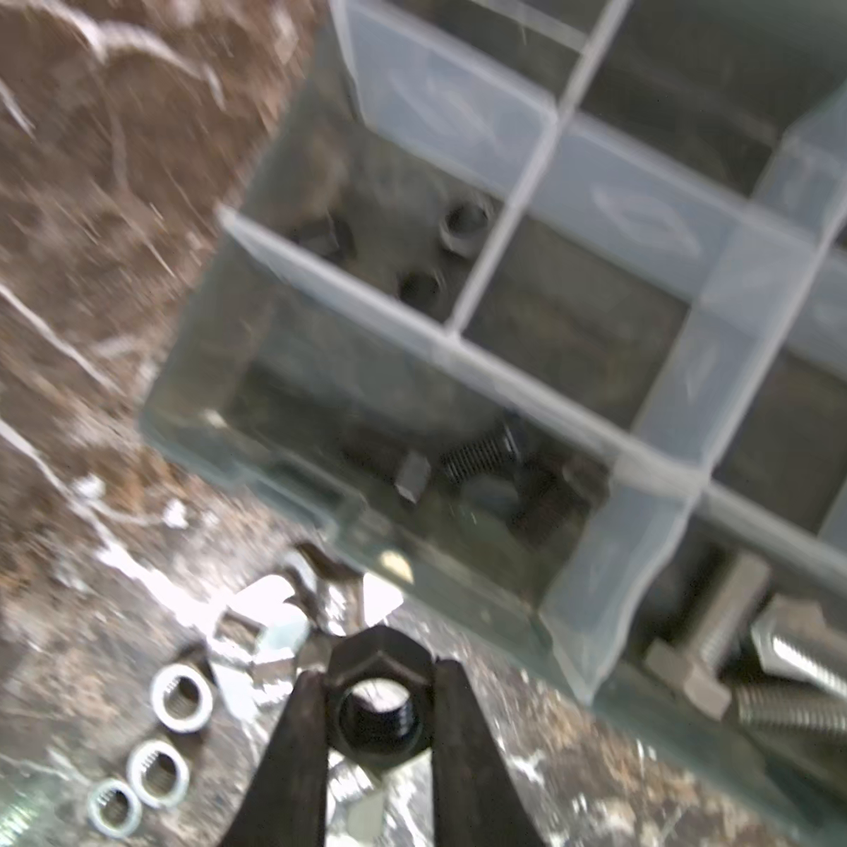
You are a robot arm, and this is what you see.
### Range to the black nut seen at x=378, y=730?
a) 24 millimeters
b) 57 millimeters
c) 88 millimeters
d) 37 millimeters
c

